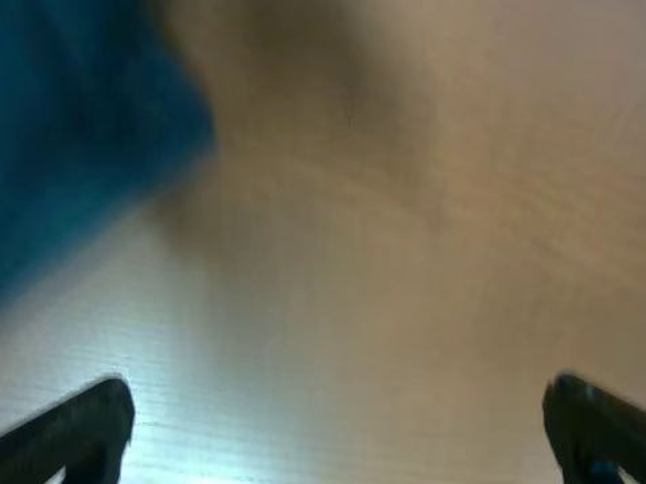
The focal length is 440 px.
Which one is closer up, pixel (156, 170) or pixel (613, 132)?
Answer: pixel (156, 170)
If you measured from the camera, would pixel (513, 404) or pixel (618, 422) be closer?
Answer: pixel (618, 422)
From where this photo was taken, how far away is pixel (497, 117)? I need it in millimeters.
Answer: 278 millimeters
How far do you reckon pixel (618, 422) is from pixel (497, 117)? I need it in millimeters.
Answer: 243 millimeters
